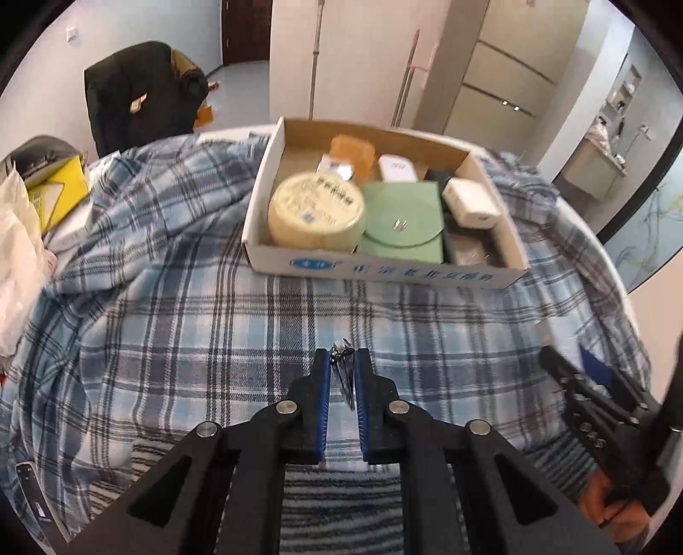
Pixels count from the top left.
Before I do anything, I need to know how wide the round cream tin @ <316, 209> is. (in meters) 0.068 meters.
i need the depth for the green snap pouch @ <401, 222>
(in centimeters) 21.4 centimeters.
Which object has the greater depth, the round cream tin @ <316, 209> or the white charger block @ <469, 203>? The white charger block.
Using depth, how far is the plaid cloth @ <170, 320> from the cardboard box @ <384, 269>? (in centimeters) 16.9 centimeters.
